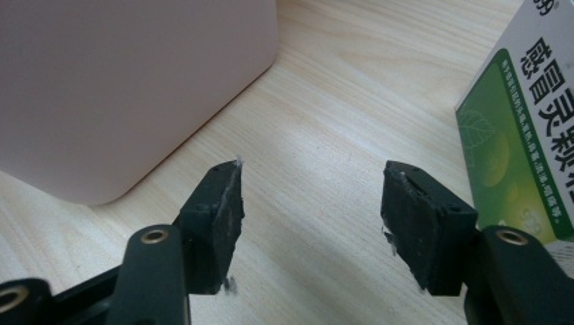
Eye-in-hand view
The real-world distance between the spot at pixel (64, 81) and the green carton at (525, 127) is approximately 16 centimetres.
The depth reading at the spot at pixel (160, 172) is 15 centimetres.
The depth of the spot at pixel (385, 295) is 12 centimetres.
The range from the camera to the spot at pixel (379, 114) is 16 centimetres.
